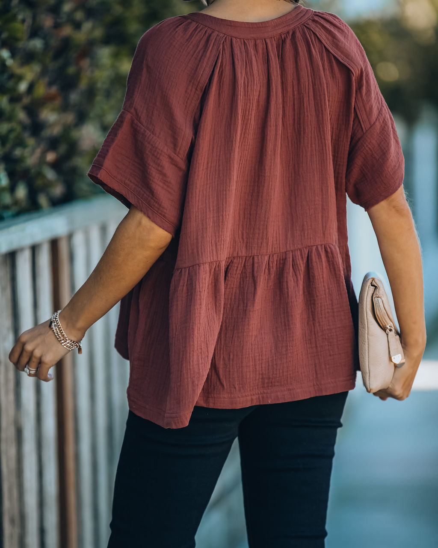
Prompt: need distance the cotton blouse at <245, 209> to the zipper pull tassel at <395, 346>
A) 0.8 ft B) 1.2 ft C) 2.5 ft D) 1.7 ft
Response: B)

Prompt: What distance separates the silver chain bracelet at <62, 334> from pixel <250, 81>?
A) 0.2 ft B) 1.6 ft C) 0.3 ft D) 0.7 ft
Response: B)

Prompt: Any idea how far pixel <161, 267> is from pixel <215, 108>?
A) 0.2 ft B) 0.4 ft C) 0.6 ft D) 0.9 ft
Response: D)

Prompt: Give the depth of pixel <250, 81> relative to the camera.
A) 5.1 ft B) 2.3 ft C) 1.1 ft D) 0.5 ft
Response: A)

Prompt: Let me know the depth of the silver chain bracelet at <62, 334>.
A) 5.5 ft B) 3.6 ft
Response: A)

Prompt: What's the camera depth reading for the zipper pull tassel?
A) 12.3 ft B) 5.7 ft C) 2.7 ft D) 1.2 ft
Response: B)

